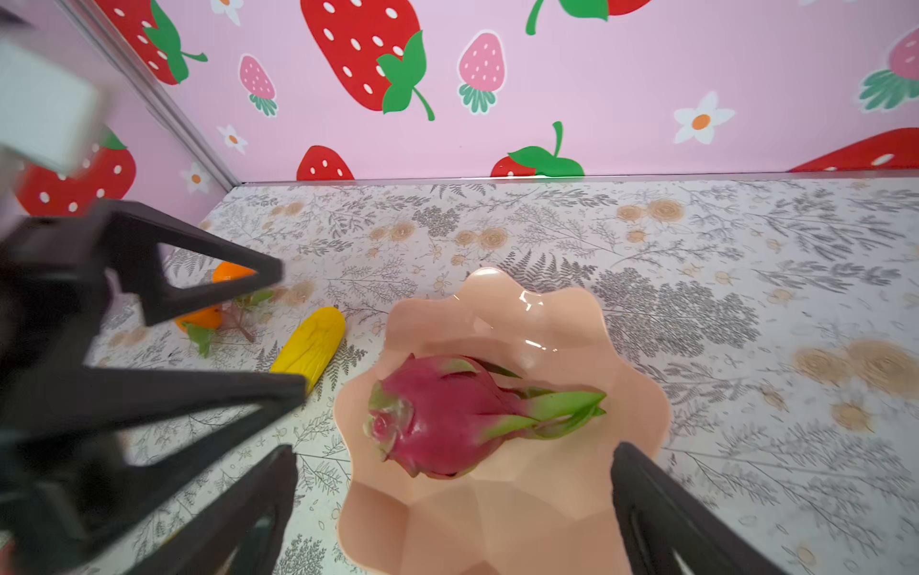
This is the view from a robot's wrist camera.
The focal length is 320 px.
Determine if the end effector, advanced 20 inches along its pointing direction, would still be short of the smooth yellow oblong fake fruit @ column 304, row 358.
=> no
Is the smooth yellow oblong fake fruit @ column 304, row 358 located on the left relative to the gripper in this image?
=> yes
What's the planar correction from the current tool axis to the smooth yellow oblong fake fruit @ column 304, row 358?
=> 6.3 inches to the left, 5.6 inches down
